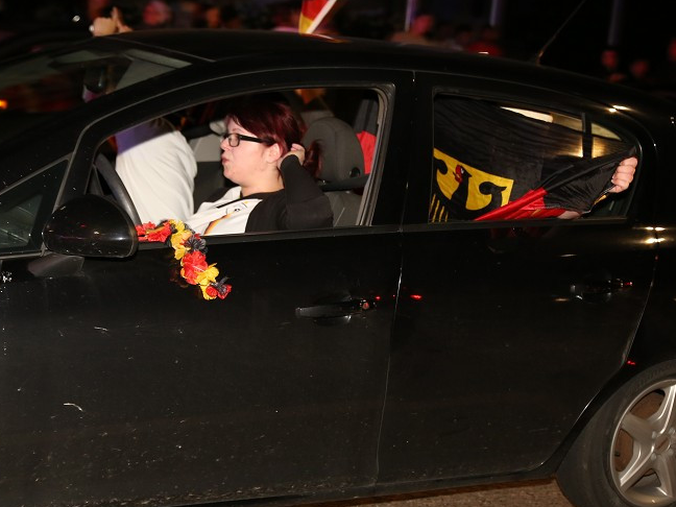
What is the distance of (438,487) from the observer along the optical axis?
4.20 meters

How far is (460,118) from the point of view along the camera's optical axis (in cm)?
442

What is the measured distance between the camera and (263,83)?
151 inches

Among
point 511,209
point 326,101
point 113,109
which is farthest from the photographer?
point 326,101

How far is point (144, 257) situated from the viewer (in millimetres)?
3561

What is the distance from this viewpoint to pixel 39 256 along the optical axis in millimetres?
3432

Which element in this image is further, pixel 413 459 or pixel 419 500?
pixel 419 500

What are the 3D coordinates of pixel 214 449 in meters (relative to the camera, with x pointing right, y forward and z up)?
(-0.38, 3.72, -0.60)

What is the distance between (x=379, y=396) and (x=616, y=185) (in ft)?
4.23

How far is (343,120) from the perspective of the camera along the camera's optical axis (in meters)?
5.07

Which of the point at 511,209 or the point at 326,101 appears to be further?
the point at 326,101

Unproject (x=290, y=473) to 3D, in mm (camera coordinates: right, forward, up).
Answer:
(-152, 3865, -701)

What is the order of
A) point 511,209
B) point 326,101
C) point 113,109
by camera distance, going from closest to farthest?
point 113,109 < point 511,209 < point 326,101

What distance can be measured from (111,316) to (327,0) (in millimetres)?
3591

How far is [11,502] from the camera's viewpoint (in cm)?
351

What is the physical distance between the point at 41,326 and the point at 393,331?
112cm

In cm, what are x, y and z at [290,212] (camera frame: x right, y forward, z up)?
(-16, 401, 14)

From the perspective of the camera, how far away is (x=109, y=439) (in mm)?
3562

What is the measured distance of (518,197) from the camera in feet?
14.8

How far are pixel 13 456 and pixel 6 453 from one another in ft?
0.07

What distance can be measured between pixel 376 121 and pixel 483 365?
1.07m

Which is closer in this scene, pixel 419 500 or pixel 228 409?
pixel 228 409

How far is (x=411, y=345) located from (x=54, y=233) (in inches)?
47.8
